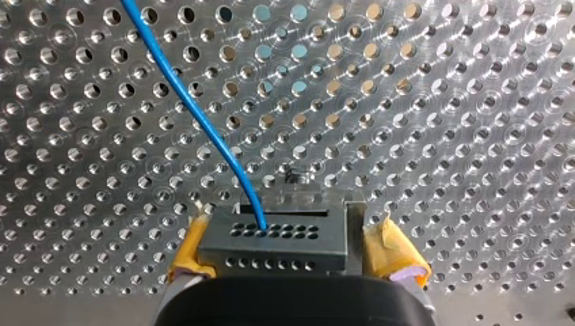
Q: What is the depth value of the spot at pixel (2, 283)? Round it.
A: 0.30 metres
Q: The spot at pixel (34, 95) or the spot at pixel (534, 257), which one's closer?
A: The spot at pixel (34, 95)
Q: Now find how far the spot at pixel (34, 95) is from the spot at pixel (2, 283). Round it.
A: 0.16 metres
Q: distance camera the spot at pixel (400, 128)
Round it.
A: 0.25 metres
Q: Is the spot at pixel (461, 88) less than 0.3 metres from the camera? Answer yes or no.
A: Yes
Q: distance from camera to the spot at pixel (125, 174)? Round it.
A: 0.26 metres
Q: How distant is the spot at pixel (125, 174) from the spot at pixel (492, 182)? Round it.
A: 0.24 metres
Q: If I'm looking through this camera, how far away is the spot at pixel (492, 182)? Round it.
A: 0.26 metres
